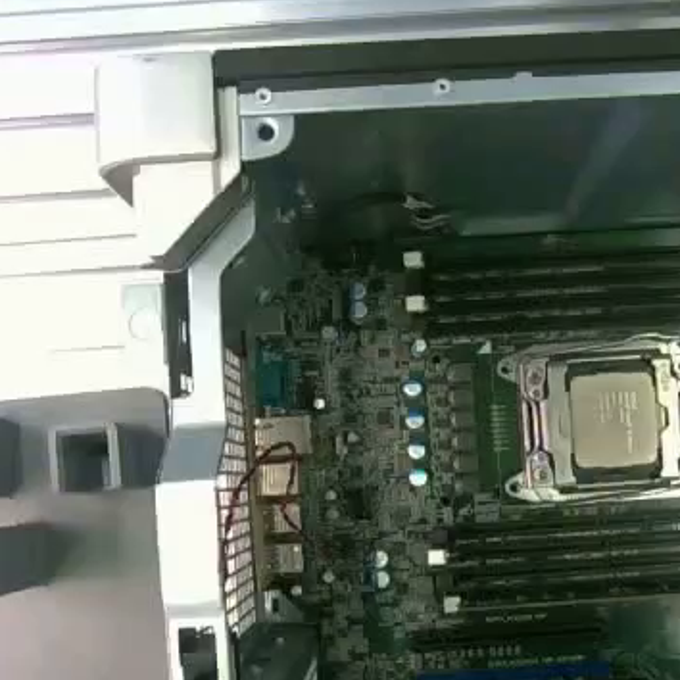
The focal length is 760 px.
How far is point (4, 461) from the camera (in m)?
0.358
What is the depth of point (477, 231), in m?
0.360
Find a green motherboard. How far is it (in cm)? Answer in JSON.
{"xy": [588, 496], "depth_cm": 35.6}
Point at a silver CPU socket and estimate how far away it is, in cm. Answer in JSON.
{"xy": [613, 413], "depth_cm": 35.3}
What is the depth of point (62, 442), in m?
0.332
